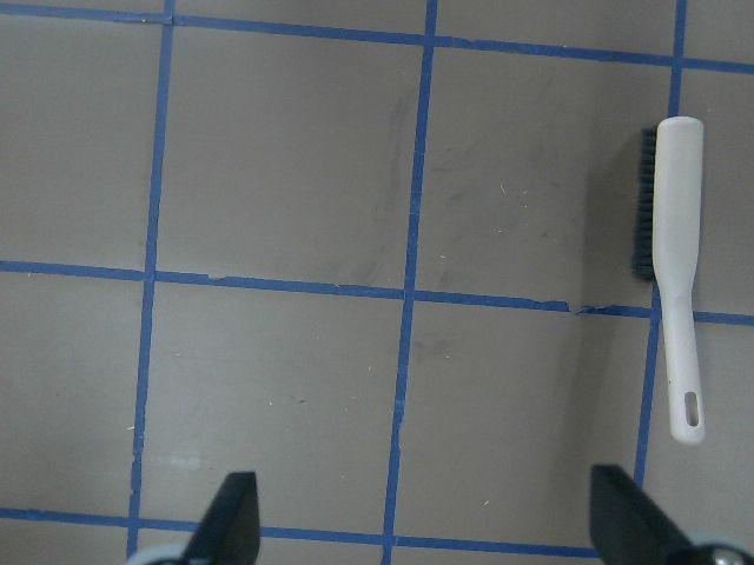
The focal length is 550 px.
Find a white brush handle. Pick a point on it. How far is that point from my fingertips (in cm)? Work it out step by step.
Where the fingertips would meet: at (420, 481), depth ≈ 16.0 cm
White brush handle: at (676, 208), depth ≈ 46.3 cm
Forward = object depth - fingertip depth = 46.3 - 16.0 = 30.3 cm
Right of the fingertips ≈ 24.1 cm
Down from the fingertips ≈ -12.2 cm
Total distance = sqrt(forward^2 + right^2 + down^2) = sqrt(30.3^2 + 24.1^2 + (-12.2)^2) = 40.6 cm
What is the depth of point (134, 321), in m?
0.513
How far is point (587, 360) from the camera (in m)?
0.522
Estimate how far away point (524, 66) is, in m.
0.507
